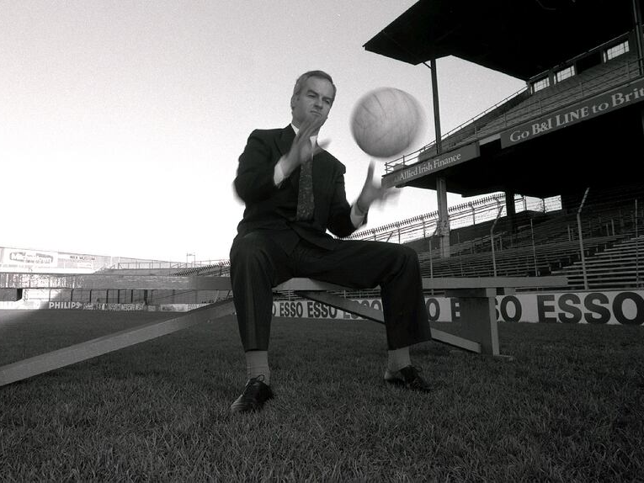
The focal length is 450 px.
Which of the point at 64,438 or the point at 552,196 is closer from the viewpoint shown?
the point at 64,438

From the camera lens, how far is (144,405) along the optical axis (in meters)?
1.89

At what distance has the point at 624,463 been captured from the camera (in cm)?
118

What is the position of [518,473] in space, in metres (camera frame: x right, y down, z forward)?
(0.50, 0.59, 1.13)

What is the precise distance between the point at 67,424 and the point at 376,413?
113 centimetres

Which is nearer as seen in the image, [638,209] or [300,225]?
[300,225]

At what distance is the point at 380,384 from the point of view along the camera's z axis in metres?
2.30

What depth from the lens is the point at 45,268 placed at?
47844 millimetres

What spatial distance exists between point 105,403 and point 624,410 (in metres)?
2.09

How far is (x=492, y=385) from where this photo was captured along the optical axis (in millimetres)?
2177

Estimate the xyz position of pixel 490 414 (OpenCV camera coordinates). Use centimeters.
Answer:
(63, 64, 166)

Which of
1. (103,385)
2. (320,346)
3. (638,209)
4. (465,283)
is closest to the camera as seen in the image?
(103,385)

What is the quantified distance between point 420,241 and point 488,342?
19.1 metres

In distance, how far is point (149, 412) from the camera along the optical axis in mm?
1768

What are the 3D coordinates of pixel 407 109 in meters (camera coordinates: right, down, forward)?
(0.44, -0.68, 2.32)

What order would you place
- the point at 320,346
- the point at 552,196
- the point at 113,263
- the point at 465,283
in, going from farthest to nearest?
the point at 113,263 > the point at 552,196 > the point at 320,346 > the point at 465,283

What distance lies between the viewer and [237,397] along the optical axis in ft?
6.59

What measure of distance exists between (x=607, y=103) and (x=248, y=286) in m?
12.4

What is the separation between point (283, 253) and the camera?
2174 mm

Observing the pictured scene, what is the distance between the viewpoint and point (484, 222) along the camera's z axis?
65.8 ft

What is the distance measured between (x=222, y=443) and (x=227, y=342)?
12.8ft

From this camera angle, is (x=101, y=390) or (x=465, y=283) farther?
(x=465, y=283)

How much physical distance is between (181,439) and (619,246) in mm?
11794
